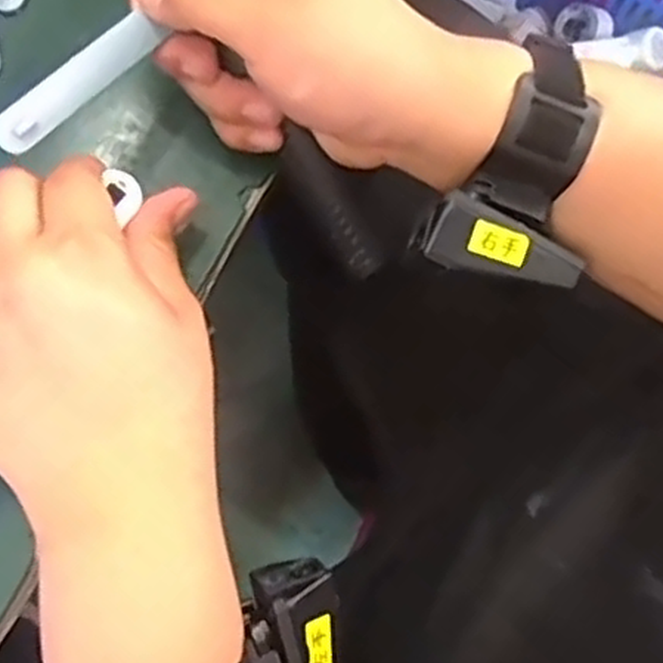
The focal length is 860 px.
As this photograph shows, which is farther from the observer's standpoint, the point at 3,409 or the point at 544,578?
the point at 544,578

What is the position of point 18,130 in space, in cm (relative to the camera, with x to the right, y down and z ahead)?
(-11.2, -7.2, 30.5)

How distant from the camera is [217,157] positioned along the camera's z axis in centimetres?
38.5

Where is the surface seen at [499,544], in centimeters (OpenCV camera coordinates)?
(7.4, 9.4, 38.0)

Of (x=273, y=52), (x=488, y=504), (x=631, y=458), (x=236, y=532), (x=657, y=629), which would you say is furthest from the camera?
(x=236, y=532)

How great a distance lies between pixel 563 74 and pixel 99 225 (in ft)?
0.612

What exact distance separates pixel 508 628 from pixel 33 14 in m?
0.339

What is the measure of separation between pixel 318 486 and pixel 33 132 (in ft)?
2.814

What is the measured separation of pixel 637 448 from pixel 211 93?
0.738ft

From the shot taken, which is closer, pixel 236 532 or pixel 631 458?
pixel 631 458

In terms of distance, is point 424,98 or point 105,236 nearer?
point 105,236

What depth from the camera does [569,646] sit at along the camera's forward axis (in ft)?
0.979

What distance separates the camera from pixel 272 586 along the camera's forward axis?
322 millimetres

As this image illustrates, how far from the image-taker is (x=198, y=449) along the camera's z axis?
1.011 feet

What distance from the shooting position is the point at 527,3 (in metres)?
1.173

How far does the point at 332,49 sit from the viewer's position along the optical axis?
31.4cm

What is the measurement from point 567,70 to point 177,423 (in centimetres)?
20.2

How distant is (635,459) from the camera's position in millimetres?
350

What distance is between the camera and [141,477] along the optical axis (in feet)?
0.915

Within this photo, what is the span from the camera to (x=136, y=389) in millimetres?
280

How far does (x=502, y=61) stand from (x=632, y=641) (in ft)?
0.717

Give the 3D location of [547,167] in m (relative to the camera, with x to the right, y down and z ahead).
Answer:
(0.084, -0.064, 0.343)

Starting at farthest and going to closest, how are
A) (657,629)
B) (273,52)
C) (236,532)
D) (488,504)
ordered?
(236,532), (488,504), (273,52), (657,629)
